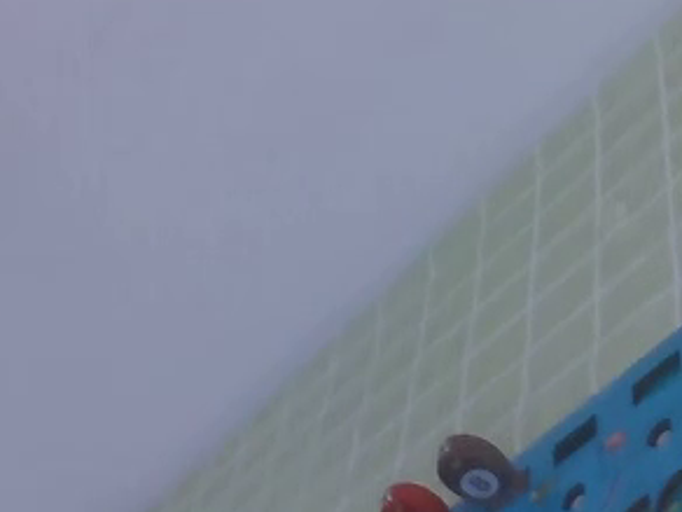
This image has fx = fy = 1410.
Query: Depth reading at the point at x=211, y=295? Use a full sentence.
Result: The distance between the camera and the point at x=211, y=295 comes out to 78.1 centimetres.
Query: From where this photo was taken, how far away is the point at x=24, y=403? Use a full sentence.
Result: The image puts the point at x=24, y=403 at a depth of 82.5 centimetres.
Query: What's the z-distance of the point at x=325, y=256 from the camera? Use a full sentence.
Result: Looking through the camera, the point at x=325, y=256 is about 76.4 centimetres away.
